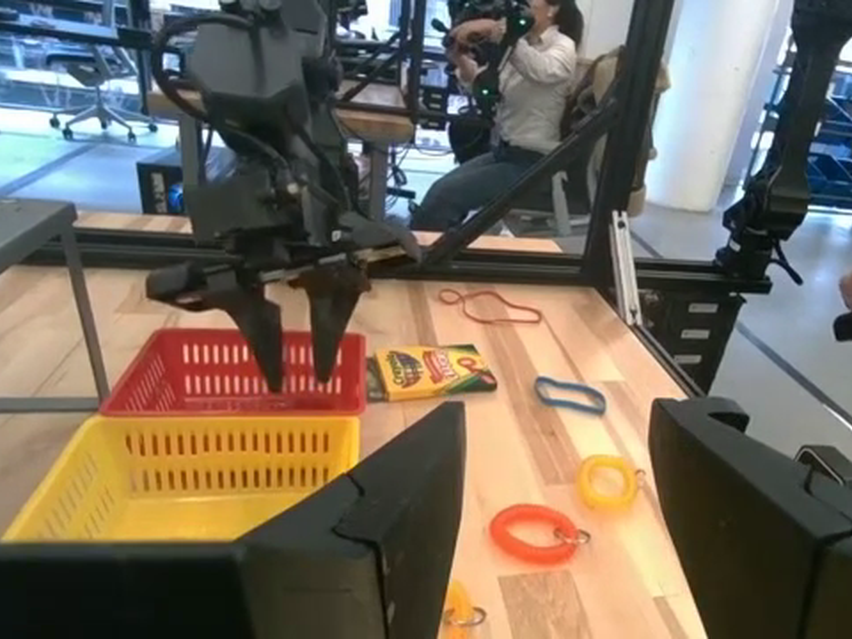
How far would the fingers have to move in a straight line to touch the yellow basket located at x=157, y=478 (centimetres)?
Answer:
34.0 centimetres
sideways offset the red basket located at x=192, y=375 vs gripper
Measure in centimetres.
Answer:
left: 25.8 centimetres
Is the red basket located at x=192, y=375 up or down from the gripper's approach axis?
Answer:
down
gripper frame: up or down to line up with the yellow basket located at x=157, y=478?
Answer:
down
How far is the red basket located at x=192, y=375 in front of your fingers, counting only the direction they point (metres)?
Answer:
0.303 metres
